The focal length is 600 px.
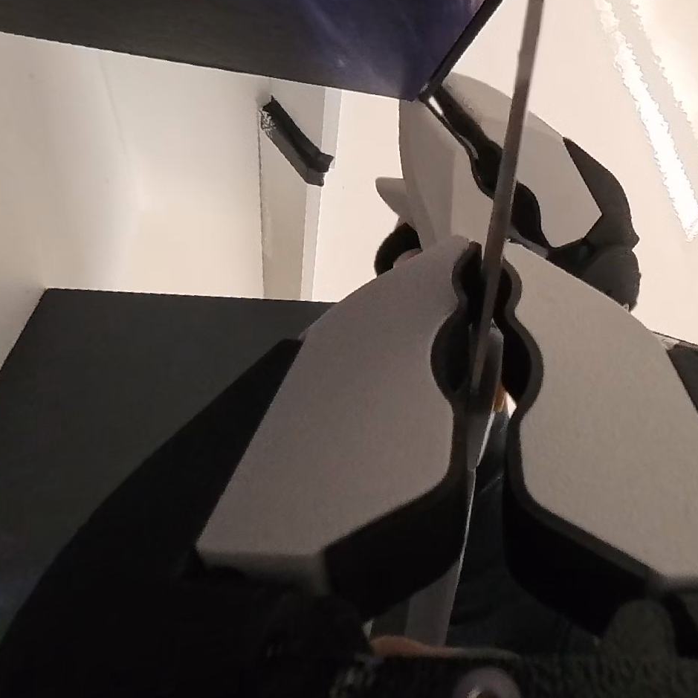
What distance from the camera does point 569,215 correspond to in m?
0.211

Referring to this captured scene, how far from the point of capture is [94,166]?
58.7 centimetres

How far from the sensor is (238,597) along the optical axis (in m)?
0.067

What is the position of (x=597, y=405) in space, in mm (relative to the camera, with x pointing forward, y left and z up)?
(79, -35, -8)

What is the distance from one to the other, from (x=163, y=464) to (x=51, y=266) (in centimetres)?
49.0

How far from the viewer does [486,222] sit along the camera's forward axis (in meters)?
0.189

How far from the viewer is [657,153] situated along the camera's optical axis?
0.616 meters

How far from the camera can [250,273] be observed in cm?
86.7

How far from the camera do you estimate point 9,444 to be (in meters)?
0.420

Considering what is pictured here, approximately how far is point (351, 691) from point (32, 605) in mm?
35

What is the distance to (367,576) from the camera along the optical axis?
6.9 cm

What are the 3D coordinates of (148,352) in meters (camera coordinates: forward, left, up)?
(0.483, 0.138, 0.000)

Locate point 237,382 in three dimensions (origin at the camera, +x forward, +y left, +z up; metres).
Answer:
(0.094, 0.015, -0.004)

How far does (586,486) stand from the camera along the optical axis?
6.9 centimetres
